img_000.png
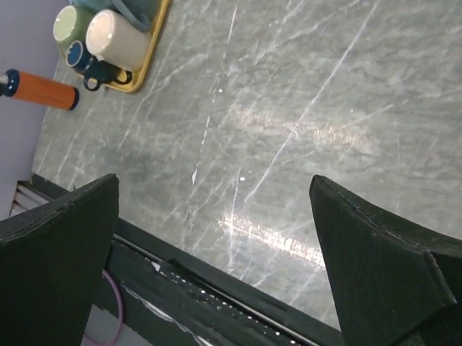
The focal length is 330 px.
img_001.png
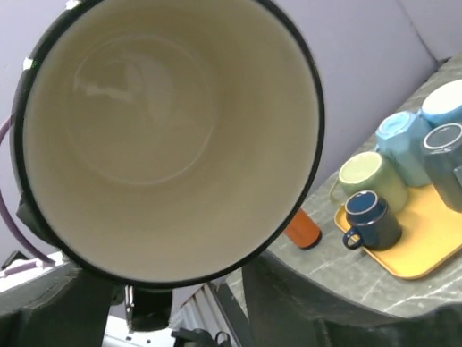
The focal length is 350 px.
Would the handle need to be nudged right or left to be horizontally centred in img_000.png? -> right
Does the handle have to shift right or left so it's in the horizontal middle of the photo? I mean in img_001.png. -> left
